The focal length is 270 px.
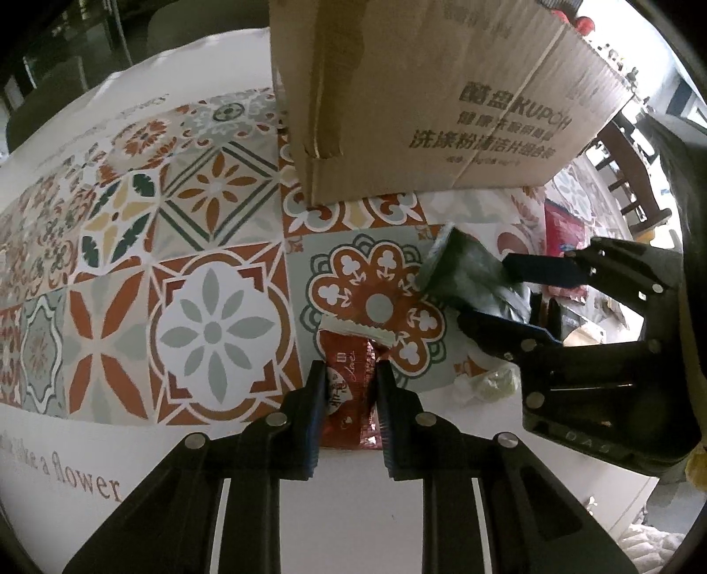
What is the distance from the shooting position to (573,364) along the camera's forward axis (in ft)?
0.246

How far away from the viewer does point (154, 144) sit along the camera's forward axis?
165 millimetres

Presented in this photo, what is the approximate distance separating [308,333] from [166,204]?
13.5 cm

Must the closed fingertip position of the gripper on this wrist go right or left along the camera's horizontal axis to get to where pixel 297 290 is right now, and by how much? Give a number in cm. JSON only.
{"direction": "left", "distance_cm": 2.8}

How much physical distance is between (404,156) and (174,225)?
5.74 inches

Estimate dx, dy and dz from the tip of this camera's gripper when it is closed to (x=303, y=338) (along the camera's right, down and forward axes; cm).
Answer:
(-2.3, -1.6, 0.4)

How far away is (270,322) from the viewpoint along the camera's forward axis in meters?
0.135

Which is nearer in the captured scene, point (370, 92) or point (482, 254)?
point (370, 92)

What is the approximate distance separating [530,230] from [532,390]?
0.508 ft

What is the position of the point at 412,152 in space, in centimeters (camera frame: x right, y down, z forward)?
(3.3, -7.8, 12.5)

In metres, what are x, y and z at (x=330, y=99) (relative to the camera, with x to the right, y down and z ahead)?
(-0.008, -0.075, 0.081)

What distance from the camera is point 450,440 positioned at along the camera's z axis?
0.064 metres

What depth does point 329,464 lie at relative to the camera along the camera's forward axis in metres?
0.117

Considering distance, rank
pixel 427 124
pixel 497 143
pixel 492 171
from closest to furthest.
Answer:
1. pixel 427 124
2. pixel 497 143
3. pixel 492 171

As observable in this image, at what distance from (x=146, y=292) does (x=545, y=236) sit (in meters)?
0.298

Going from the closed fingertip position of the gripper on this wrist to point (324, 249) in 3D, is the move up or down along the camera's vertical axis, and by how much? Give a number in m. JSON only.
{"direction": "up", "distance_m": 0.063}

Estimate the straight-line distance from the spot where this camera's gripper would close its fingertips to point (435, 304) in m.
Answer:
0.061

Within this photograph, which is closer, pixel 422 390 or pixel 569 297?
pixel 422 390

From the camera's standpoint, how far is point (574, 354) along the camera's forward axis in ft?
0.253

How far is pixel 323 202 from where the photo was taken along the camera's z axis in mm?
151

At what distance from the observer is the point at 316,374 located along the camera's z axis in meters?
0.105

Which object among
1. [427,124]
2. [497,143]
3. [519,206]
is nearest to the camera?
[427,124]

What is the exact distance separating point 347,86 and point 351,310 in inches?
4.18

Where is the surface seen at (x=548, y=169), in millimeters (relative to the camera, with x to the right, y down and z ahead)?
(170, -112, 167)

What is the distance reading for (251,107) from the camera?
0.187 meters

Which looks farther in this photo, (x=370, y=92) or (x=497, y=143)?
(x=497, y=143)

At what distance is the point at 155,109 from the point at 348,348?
0.318m
